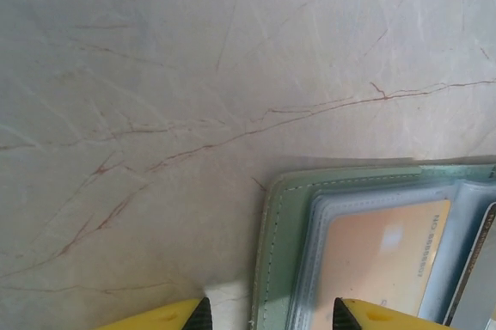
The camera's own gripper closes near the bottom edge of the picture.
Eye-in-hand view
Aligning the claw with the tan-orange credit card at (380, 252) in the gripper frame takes 34 mm right and 8 mm up.
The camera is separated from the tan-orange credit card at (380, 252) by 105 mm.
